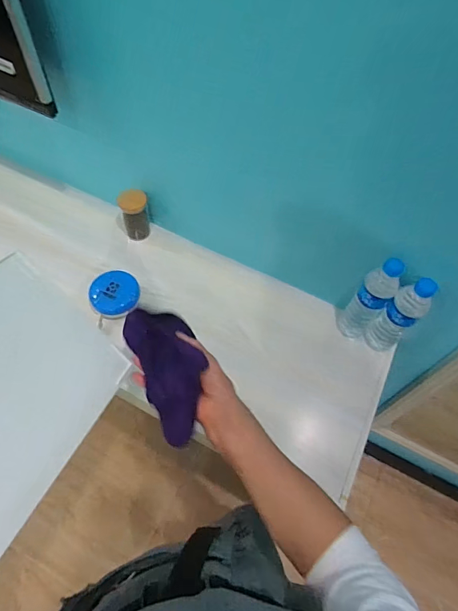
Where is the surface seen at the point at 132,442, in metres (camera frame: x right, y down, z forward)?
(-0.336, 0.477, 1.342)

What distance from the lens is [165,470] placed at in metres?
1.31

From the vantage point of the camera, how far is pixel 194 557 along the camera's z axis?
1.491 feet

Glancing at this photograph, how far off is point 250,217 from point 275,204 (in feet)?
0.21

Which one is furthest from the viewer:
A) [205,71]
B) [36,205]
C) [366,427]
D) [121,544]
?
[121,544]

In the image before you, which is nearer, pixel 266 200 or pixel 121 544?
pixel 266 200

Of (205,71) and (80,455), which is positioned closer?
(205,71)

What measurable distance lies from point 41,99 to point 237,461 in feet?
2.22

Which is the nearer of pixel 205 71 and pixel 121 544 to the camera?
pixel 205 71

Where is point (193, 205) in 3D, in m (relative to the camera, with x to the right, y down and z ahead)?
(-0.087, -0.243, 0.942)

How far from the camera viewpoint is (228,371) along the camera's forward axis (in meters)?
0.81

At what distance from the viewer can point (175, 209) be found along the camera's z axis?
0.95 meters

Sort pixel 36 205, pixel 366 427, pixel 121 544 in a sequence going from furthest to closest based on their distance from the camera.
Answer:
1. pixel 121 544
2. pixel 36 205
3. pixel 366 427

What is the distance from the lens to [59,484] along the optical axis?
1.26m

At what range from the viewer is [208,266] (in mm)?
906

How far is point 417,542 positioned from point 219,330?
1044 mm

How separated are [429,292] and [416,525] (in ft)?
3.25

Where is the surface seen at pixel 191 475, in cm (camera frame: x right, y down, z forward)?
(-12.5, 56.8, 129.2)

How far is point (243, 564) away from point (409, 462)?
1036mm

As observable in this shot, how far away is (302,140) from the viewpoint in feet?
2.77

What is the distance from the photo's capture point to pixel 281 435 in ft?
2.45

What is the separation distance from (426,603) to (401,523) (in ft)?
0.73

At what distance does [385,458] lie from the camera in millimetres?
1327
